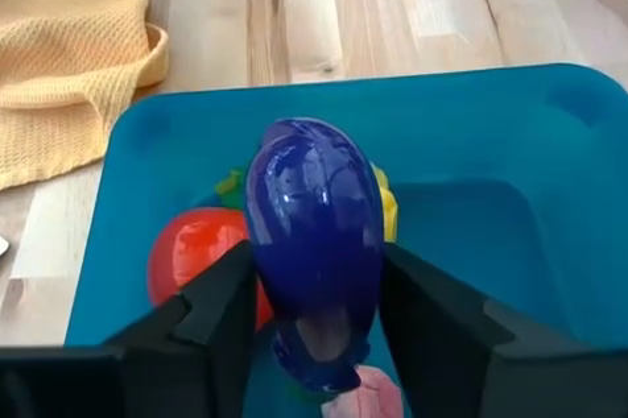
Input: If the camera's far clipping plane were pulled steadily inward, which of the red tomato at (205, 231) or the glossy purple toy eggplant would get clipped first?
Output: the red tomato
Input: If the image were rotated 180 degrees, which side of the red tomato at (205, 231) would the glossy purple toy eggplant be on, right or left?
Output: left
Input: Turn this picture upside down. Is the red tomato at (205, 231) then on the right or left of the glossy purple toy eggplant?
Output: right
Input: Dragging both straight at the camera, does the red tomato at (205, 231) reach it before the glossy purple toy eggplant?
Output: no
